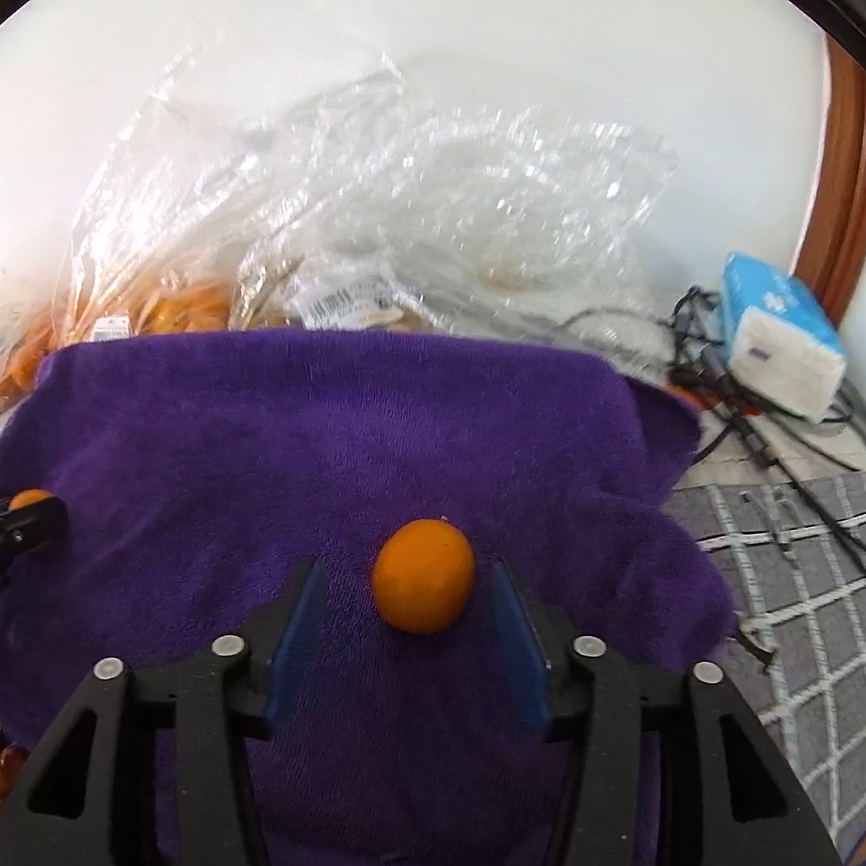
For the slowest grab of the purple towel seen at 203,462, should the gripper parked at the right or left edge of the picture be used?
right
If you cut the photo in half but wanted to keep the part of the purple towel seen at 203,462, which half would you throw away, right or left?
right
